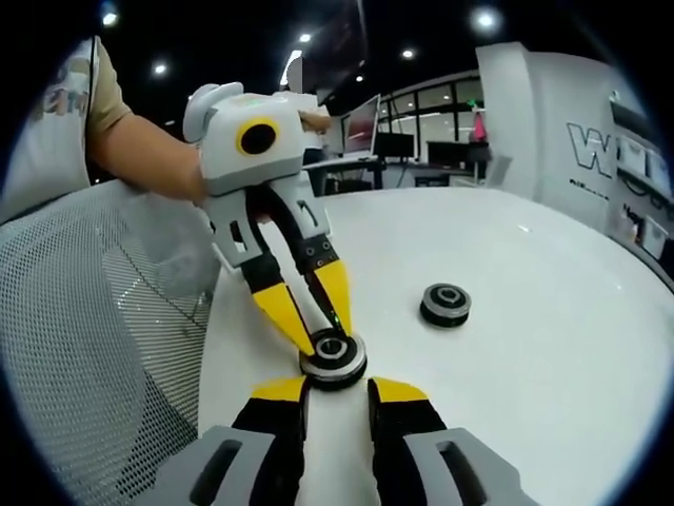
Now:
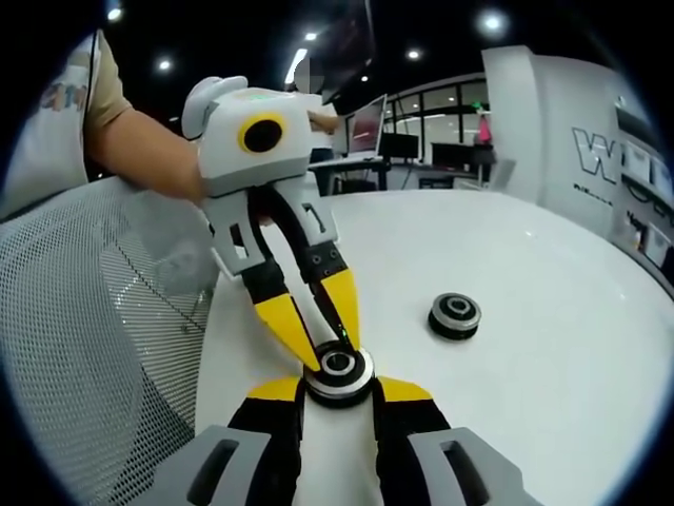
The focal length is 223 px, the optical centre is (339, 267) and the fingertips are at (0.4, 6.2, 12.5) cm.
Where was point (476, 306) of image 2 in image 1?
[466, 295]
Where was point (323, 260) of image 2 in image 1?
[316, 252]
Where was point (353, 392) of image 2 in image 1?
[345, 374]
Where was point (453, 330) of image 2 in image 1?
[444, 318]
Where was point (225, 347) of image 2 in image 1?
[227, 340]
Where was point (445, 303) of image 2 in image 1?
[436, 292]
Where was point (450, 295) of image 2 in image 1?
[440, 285]
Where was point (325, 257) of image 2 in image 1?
[318, 249]
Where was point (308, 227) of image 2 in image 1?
[302, 222]
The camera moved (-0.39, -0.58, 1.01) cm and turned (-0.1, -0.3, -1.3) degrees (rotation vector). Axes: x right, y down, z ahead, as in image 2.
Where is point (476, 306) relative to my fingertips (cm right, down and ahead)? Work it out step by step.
Same point in image 1: (466, 295)
Lens distortion: too large to triangulate
Depth ≈ 15.2 cm
Right of the camera ≈ 10.9 cm
Down from the camera ≈ 3.1 cm
From the fingertips = (right, down, depth) - fingertips = (10.9, 3.1, 15.2) - (0.4, 6.2, 12.5) = (10.5, -3.1, 2.7) cm
Would closing now pinch that exact spot? no
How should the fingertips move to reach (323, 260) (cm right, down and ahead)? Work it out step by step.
Same point in image 1: (316, 252)
Lens distortion: small
Without the rotation = (316, 252) rotated by (0.1, 0.3, 1.3) degrees = (318, 251)
Disparity in y = 251 - 260 = -9 px, too small to triangulate
Depth ≈ 13.1 cm
Right of the camera = (x - centre x) · depth / focal length = (323 - 339) · 13.1 / 223 = -0.9 cm
Down from the camera = (y - centre y) · depth / focal length = (260 - 267) · 13.1 / 223 = -0.4 cm
From the fingertips = (right, down, depth) - fingertips = (-0.9, -0.4, 13.1) - (0.4, 6.2, 12.5) = (-1.3, -6.6, 0.6) cm
Would closing now pinch that exact spot? no
